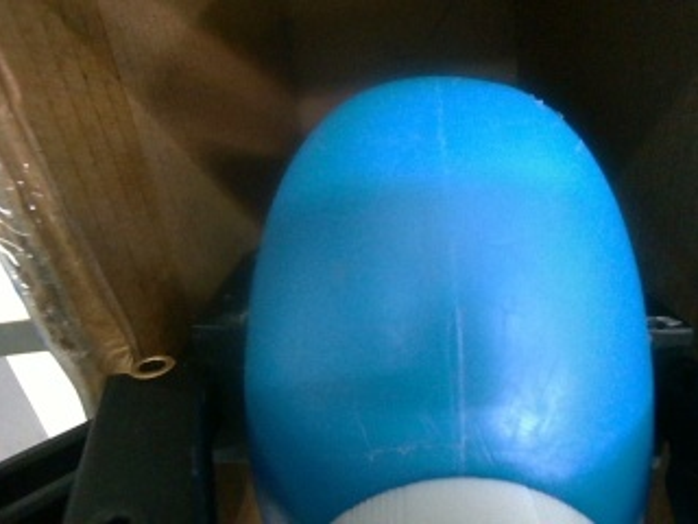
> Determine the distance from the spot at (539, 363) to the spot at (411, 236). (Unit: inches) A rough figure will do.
~1 in
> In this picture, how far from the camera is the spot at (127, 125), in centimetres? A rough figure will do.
~7 cm
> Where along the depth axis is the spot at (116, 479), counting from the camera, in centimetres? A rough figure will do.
~6 cm
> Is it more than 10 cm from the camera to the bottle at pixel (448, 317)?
No
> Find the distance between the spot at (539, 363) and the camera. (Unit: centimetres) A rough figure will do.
~6 cm
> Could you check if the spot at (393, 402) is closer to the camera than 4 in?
Yes
